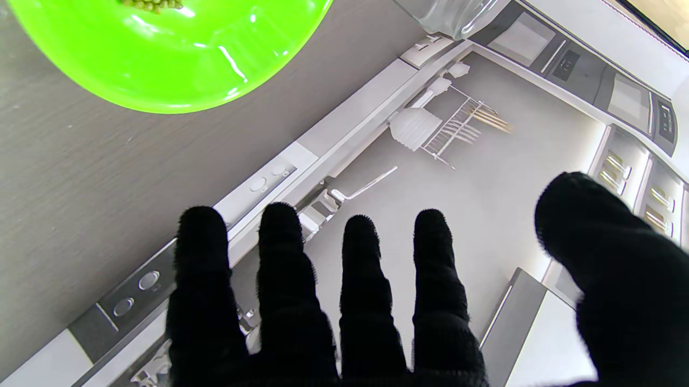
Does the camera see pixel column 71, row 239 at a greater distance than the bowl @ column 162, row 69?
Yes
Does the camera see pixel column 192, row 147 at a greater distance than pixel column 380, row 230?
No
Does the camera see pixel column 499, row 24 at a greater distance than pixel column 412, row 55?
Yes
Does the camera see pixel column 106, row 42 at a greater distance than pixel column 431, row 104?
No
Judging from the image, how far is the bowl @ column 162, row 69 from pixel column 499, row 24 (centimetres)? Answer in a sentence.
The direct distance between the bowl @ column 162, row 69 and pixel column 499, row 24 works out to 94.3 cm.
